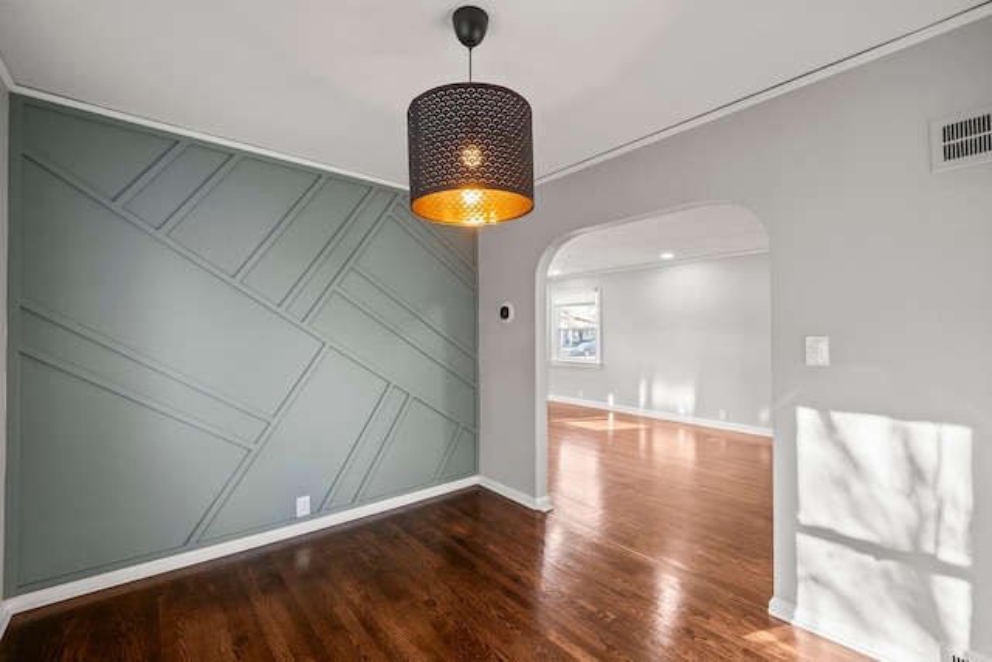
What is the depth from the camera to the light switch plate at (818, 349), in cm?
204.3
